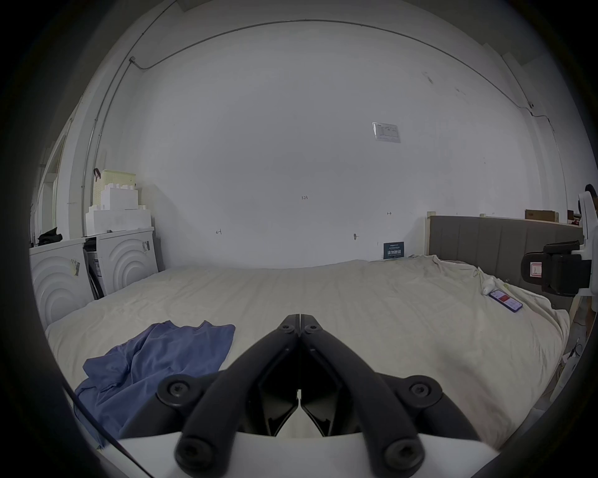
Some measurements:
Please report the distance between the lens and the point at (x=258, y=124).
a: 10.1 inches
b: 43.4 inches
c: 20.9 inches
b: 43.4 inches

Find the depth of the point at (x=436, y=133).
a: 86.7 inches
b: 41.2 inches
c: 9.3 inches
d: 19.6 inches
b: 41.2 inches

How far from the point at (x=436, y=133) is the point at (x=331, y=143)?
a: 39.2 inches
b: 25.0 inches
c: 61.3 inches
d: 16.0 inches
a: 39.2 inches

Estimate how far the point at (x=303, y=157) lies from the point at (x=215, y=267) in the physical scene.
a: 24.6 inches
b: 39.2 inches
b: 39.2 inches

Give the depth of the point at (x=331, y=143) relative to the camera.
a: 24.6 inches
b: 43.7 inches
b: 43.7 inches

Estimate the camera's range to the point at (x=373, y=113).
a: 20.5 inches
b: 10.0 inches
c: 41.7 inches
c: 41.7 inches

